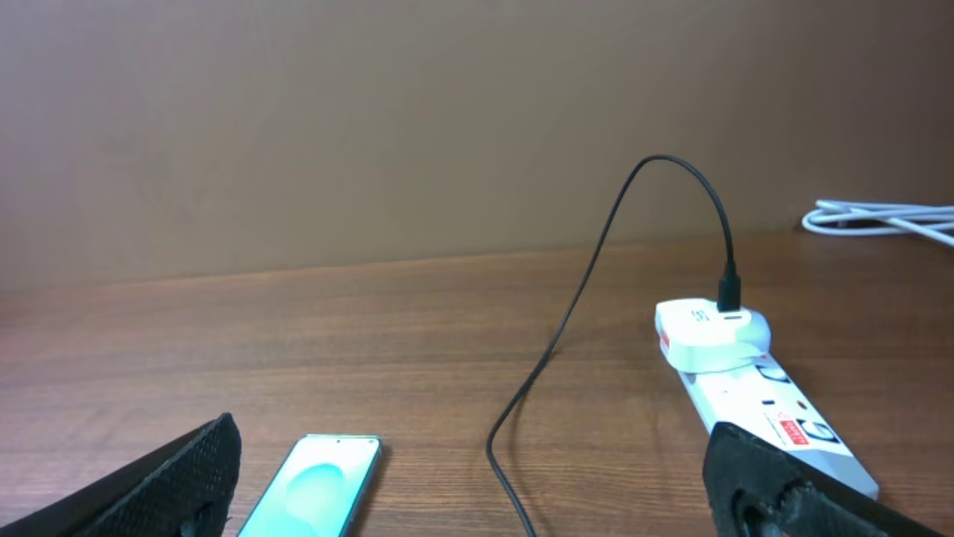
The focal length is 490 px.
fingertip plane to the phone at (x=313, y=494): 5.8 in
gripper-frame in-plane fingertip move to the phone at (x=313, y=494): left by 4.1 in, down by 7.5 in
